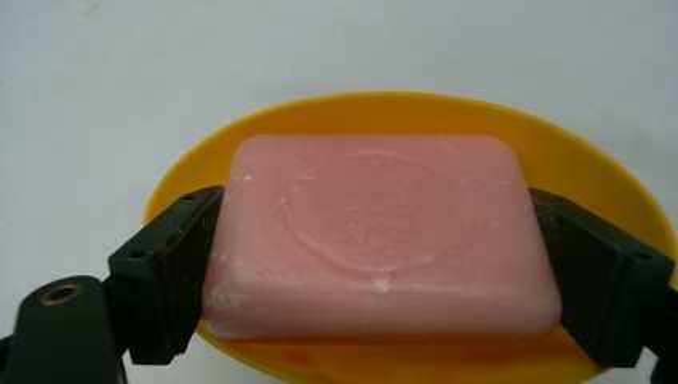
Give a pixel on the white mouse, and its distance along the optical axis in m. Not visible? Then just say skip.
skip
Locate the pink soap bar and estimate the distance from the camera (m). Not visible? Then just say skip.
(384,232), 0.073 m
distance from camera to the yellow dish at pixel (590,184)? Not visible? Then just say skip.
The yellow dish at pixel (590,184) sits about 0.087 m away.
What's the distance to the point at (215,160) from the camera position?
Looks like 0.105 m.
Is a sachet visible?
Nope.
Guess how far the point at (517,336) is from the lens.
Somewhere near 0.069 m.
